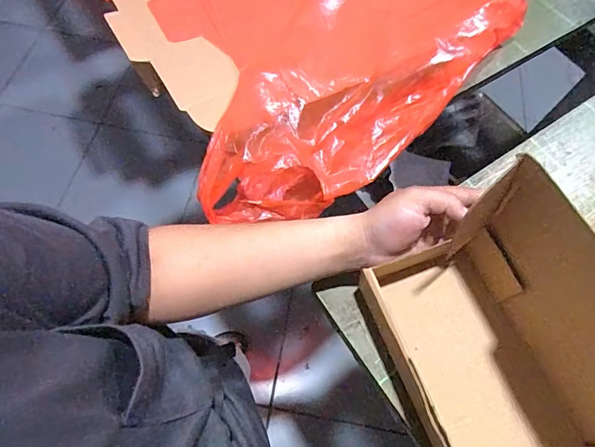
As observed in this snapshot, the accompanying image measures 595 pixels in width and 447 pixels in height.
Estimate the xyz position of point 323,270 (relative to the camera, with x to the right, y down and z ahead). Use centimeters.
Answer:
(2.0, 3.6, 33.4)

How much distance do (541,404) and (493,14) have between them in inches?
14.99

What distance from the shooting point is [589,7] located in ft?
1.790

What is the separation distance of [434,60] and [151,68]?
0.288 metres

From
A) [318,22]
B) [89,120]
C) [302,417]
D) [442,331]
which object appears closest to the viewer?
[442,331]

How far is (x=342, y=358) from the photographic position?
1.209m

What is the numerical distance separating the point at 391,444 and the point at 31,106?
5.682 ft

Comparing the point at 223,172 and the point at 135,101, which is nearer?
the point at 223,172

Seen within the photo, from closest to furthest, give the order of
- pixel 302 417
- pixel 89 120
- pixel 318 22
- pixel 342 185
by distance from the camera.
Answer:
pixel 342 185 < pixel 318 22 < pixel 302 417 < pixel 89 120

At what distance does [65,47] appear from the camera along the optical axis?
5.460ft

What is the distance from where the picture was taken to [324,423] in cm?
117.0

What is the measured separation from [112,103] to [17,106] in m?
0.401

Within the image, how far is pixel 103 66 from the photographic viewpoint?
1634 millimetres

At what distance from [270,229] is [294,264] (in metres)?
0.034

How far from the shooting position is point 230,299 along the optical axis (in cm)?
33.2

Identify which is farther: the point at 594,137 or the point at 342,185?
the point at 594,137

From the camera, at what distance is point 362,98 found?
1.304 feet

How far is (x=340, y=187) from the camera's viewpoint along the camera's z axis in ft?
1.284

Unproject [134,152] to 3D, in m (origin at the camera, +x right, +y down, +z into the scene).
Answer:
(-0.610, -0.269, 1.544)

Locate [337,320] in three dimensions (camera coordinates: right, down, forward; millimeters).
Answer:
(34, 82, 363)

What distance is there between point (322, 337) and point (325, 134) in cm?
92.6

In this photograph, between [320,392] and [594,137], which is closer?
[594,137]

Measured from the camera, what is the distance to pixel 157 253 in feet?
1.028
